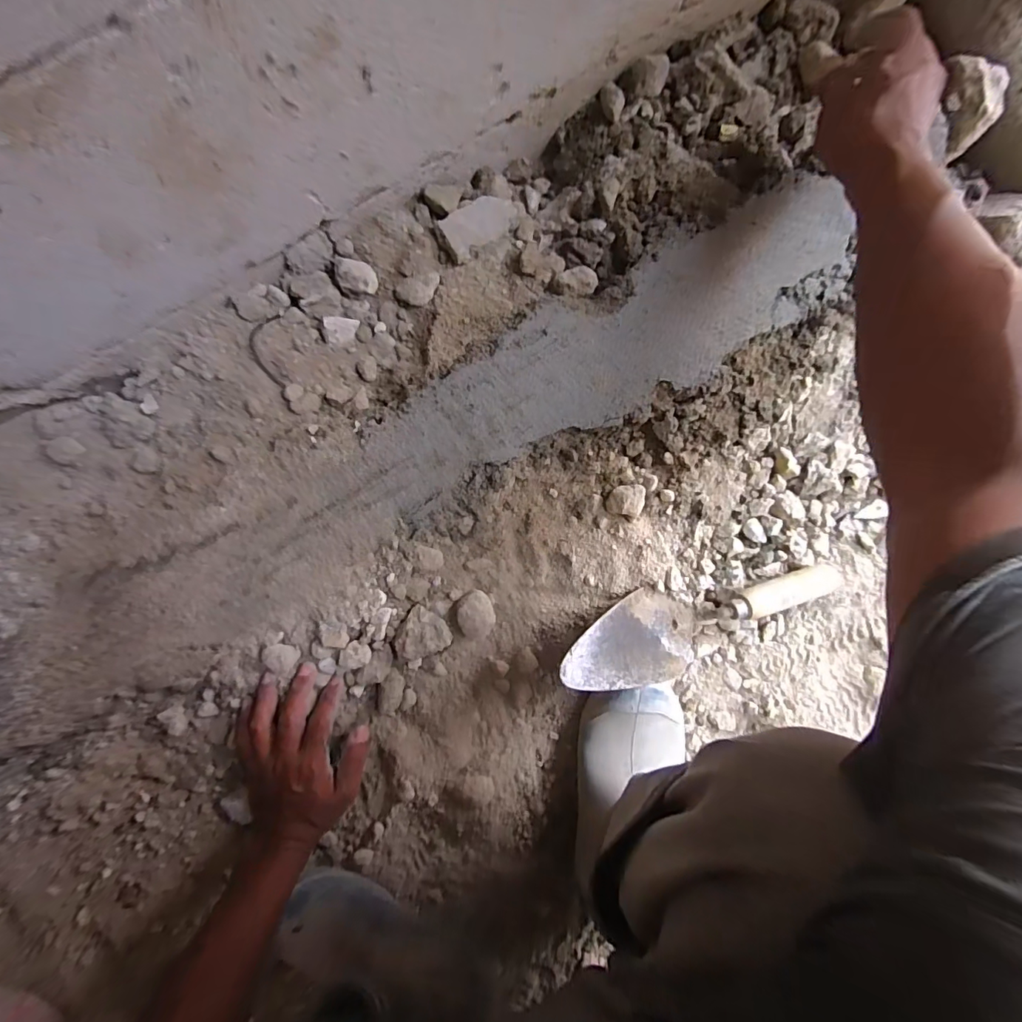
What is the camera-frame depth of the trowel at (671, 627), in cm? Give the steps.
Edges: (581, 634), (831, 593)
Real size across the view ≈ 25.5 cm
Size in pixels = √((831 - 581)² + (634 - 593)²) = 253 px
Focal length ≈ 480 px
Distance from the camera = focal length × real size / size in pixels = 480 × 25.5 / 253 = 48.4 cm
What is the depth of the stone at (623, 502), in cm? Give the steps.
Edges: (604, 502), (645, 502)
Real size across the view ≈ 4.1 cm
Size in pixels = 645 - 604 = 41 px
Distance from the camera = focal length × real size / size in pixels = 480 × 4.1 / 41 = 48.0 cm
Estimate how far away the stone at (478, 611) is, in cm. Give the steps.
Edges: (476, 589), (476, 640)
Real size across the view ≈ 5.1 cm
Size in pixels = 640 - 589 = 51 px
Distance from the camera = focal length × real size / size in pixels = 480 × 5.1 / 51 = 48.0 cm
